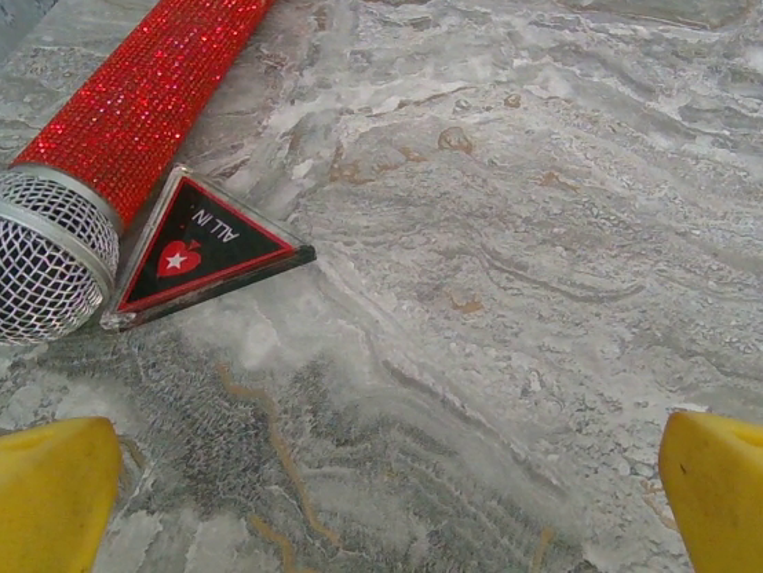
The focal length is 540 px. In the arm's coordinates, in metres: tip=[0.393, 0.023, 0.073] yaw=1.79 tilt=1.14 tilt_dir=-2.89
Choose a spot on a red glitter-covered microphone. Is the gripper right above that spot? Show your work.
Red glitter-covered microphone: pixel (153, 92)
Going straight down, the gripper lands at: (399, 521)
Offset right in the picture ≈ -0.085 m
Offset up in the picture ≈ 0.133 m
Picture right, in the arm's axes = (cos(yaw), sin(yaw)) = (cos(1.79), sin(1.79)) = (-0.217, 0.976)
Picture up, in the arm's axes = (-sin(yaw), cos(yaw)) = (-0.976, -0.217)
Move = offset right × picture right + offset up × picture up = -0.085 × (-0.217, 0.976) + 0.133 × (-0.976, -0.217) = (-0.111, -0.112) m
New position = tip + move = (0.393, 0.023) + (-0.111, -0.112) = (0.282, -0.089) m
Distance to move = √((-0.111)² + (-0.112)²) = 0.158 m
Lined up (within 0.02 m)? 0.158 ≥ 0.02, so no
